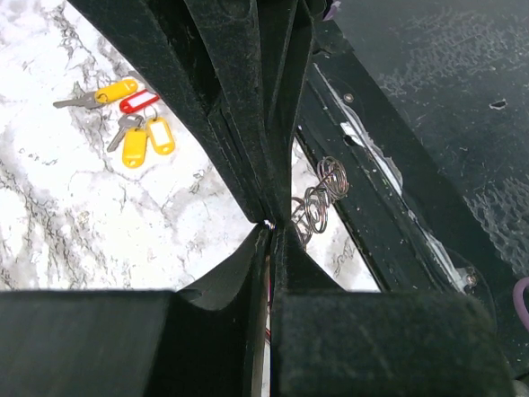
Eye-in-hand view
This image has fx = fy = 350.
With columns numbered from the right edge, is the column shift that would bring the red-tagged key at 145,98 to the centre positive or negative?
Negative

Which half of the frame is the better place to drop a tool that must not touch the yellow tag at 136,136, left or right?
Right

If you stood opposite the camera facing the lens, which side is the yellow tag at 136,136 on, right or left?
Right

